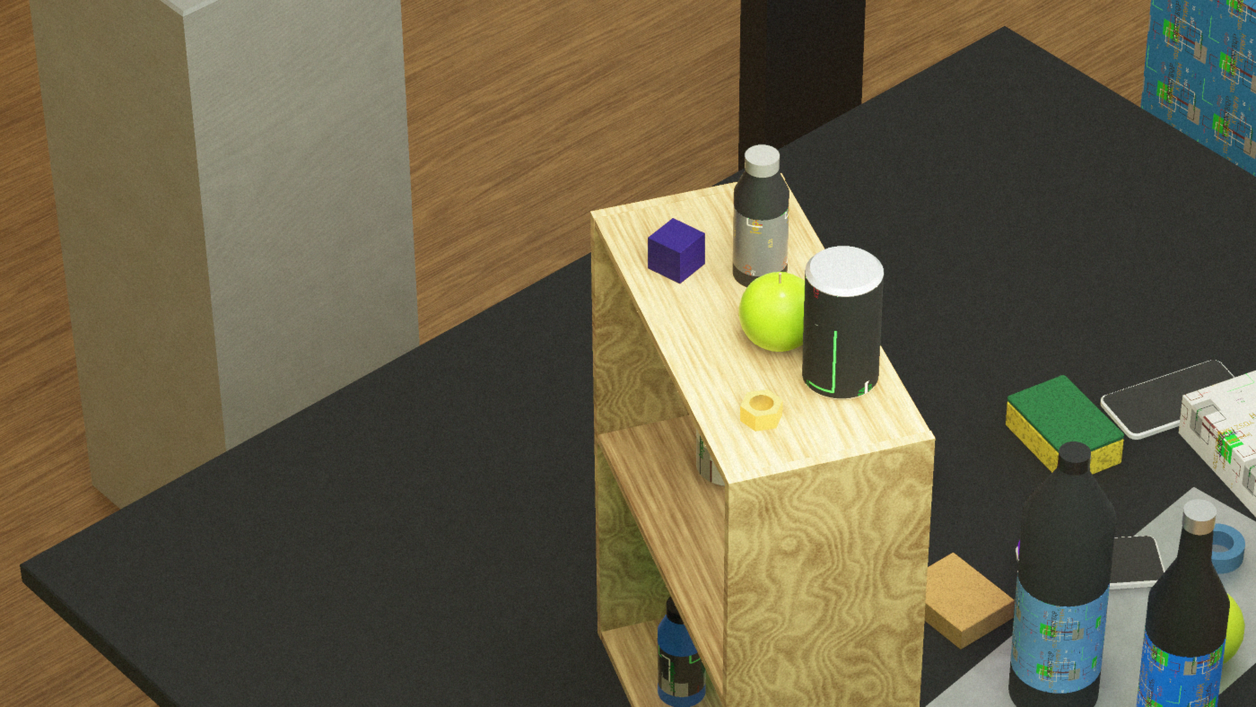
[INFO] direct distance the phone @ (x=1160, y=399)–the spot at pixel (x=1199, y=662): 0.6 metres
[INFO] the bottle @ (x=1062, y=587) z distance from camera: 3.6 metres
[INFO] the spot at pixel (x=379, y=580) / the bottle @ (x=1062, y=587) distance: 0.7 metres
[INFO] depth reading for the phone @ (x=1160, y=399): 4.1 metres
